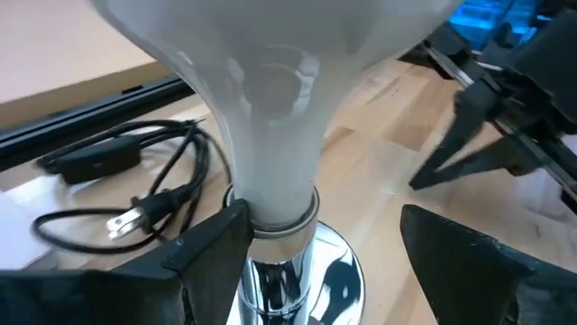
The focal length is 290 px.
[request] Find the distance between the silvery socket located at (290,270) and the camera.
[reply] 12.7 centimeters
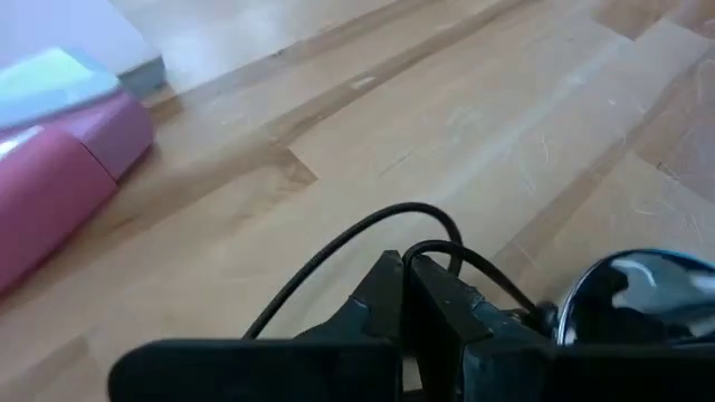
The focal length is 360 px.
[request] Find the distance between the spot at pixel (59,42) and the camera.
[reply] 15.5 centimeters
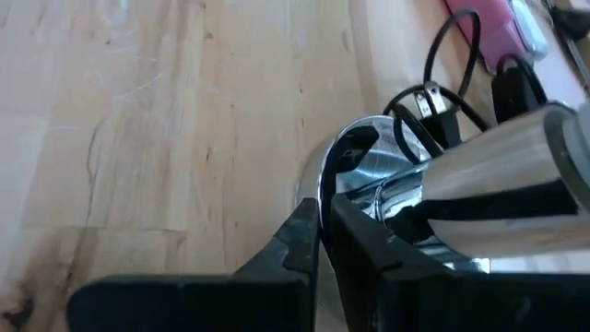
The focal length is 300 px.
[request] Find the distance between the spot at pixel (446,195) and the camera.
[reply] 8.0 centimeters
